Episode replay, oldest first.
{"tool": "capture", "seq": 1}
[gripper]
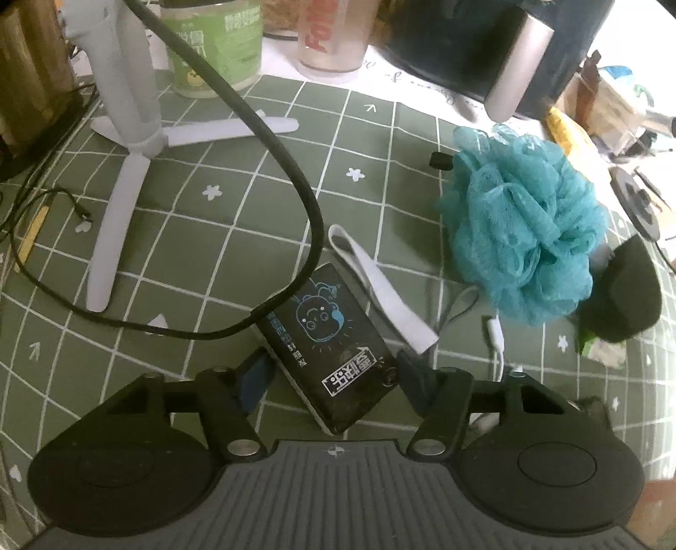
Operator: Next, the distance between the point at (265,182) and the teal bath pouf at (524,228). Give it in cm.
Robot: 17.3 cm
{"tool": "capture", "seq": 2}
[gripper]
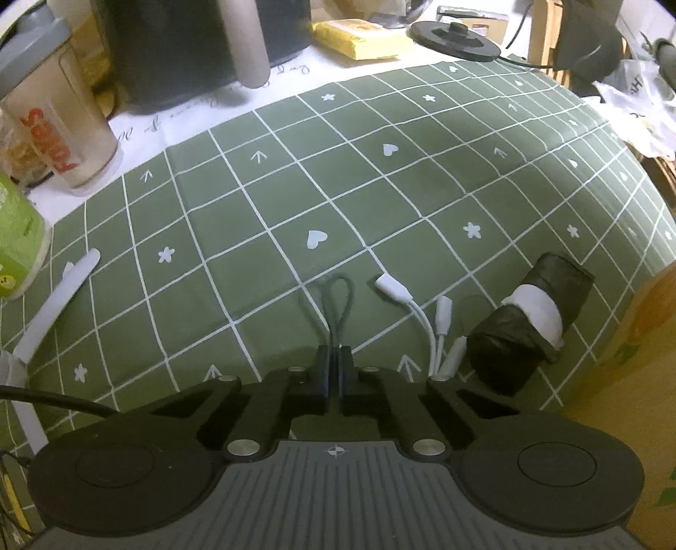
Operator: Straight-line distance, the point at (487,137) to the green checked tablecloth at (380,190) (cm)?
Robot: 14.0 cm
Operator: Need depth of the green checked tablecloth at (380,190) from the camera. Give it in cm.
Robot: 22.0 cm
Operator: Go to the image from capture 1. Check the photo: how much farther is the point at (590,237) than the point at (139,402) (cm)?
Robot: 7.0 cm
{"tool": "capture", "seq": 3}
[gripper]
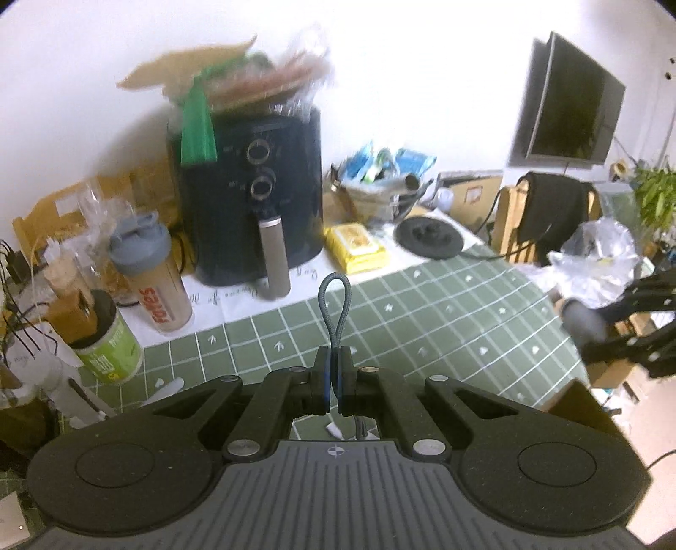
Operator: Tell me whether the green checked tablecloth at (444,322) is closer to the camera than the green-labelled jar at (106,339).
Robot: Nope
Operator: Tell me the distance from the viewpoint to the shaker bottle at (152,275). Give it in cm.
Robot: 36.7 cm
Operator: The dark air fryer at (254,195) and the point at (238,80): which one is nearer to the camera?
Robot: The point at (238,80)
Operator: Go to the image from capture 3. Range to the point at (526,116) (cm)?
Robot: 97.0 cm
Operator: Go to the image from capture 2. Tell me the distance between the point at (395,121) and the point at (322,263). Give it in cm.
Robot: 16.4 cm
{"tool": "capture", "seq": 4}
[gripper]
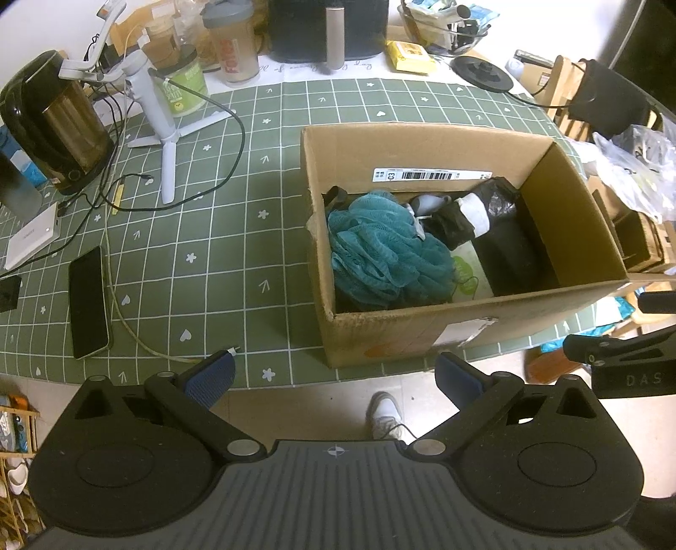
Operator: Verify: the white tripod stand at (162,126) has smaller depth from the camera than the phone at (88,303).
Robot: Nope
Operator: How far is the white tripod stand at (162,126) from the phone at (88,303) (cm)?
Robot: 28.0 cm
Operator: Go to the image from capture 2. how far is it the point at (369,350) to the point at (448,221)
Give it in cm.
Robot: 10.8 cm
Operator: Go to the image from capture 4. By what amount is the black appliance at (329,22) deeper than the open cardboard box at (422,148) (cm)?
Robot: 15.3 cm
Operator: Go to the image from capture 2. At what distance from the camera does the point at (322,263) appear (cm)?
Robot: 19.3 cm
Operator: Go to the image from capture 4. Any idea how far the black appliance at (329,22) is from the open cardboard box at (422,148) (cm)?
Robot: 37.6 cm
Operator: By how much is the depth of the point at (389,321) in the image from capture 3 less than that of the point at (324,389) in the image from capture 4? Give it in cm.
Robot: 52.5 cm
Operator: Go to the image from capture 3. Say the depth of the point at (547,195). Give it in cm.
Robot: 62.9 cm
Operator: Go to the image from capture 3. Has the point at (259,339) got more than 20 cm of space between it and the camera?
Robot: Yep
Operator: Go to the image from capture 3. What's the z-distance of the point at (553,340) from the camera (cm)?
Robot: 46.9 cm
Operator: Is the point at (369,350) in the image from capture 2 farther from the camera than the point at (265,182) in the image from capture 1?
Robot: Nope
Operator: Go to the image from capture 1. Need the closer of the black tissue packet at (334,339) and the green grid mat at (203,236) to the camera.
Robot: The black tissue packet
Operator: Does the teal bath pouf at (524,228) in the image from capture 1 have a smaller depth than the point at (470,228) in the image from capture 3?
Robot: Yep
